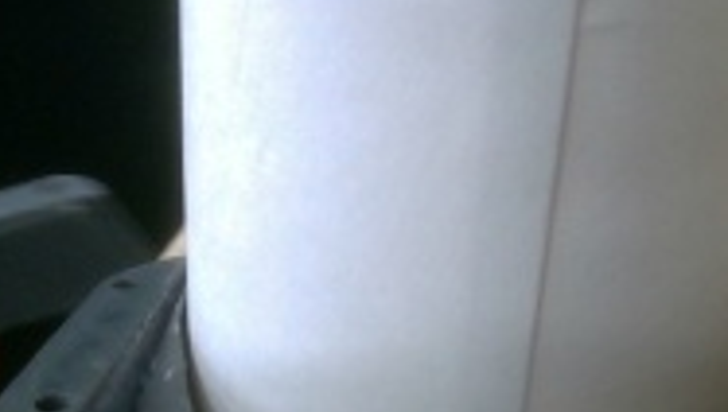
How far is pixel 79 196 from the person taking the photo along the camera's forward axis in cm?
14.9

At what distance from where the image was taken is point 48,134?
1314 mm

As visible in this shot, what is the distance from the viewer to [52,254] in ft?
0.493

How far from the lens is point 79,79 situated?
133.6 cm

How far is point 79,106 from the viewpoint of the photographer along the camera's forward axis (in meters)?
1.337

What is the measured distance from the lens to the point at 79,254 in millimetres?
151
